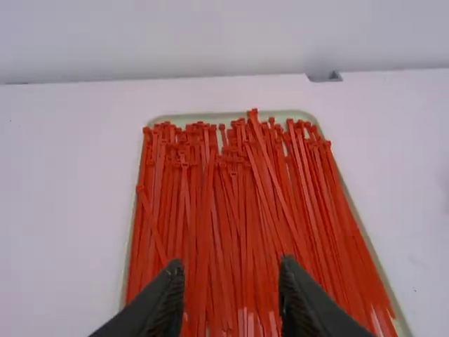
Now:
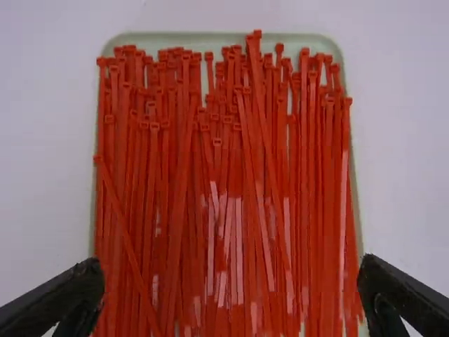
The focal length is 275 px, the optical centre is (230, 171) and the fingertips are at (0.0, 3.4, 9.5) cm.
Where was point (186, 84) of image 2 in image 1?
[207, 142]
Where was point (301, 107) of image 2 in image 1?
[294, 150]
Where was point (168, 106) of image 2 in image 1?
[194, 154]
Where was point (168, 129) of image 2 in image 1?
[195, 167]
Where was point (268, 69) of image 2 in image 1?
[265, 130]
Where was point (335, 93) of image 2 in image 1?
[317, 141]
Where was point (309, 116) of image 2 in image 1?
[301, 155]
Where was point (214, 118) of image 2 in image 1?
[230, 160]
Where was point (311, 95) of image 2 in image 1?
[300, 143]
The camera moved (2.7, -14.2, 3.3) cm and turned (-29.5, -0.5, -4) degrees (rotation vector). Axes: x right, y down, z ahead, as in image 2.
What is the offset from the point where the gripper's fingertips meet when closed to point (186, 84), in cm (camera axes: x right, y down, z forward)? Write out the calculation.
Match in image 1: (207, 142)
Lens distortion: small
Without the rotation = (207, 142) rotated by (29.5, 0.5, 4) degrees = (213, -27)
Parallax in y = -27 - 84 = -111 px
Pixels from centre = -27 - 171 = -198 px
Depth = (focal length × move down - pixels from centre × move ahead) / parallax = (275 × (-14.2) - (-198) × 3.3) / (-111) = (-3905 - (-653.4)) / (-111) = -3251.6 / (-111) = 29.3 cm
Right of the camera = (x - centre x) × depth / focal length = (186 - 230) × 29.3 / 275 = -4.7 cm
Down from the camera = (y - centre y) × depth / focal length = (84 - 171) × 29.3 / 275 = -9.3 cm
Offset = (right, down, depth) - fingertips = (-4.7, -9.3, 29.3) - (0.0, 3.4, 9.5) = (-4.7, -12.7, 19.8) cm
Would the fingertips close on that exact spot? no
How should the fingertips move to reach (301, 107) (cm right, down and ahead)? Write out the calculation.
Match in image 1: (294, 150)
Lens distortion: small
Without the rotation = (294, 150) rotated by (29.5, 0.5, 4) degrees = (317, -8)
Parallax in y = -8 - 107 = -115 px
Pixels from centre = -8 - 171 = -179 px
Depth = (focal length × move down - pixels from centre × move ahead) / parallax = (275 × (-14.2) - (-179) × 3.3) / (-115) = (-3905 - (-590.7)) / (-115) = -3314.3 / (-115) = 28.8 cm
Right of the camera = (x - centre x) × depth / focal length = (301 - 230) × 28.8 / 275 = 7.4 cm
Down from the camera = (y - centre y) × depth / focal length = (107 - 171) × 28.8 / 275 = -6.7 cm
Offset = (right, down, depth) - fingertips = (7.4, -6.7, 28.8) - (0.0, 3.4, 9.5) = (7.4, -10.1, 19.3) cm
Would the fingertips close on that exact spot? no
